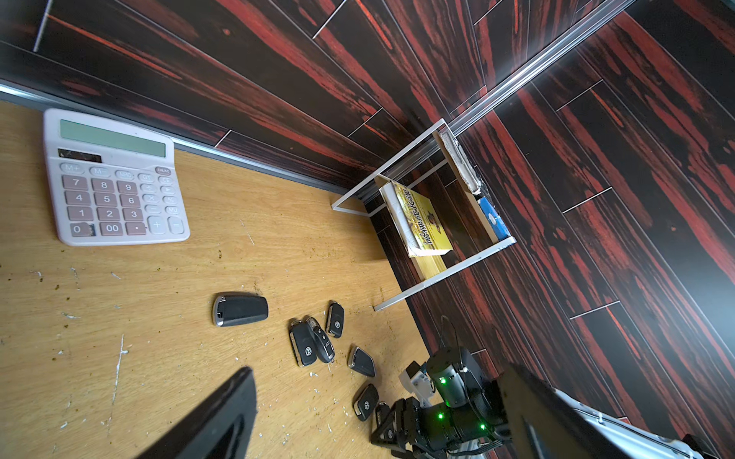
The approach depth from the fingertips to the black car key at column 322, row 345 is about 25.7 centimeters.
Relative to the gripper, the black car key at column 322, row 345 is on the left.
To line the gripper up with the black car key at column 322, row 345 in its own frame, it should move 9.4 centimeters to the left and 28.1 centimeters down.
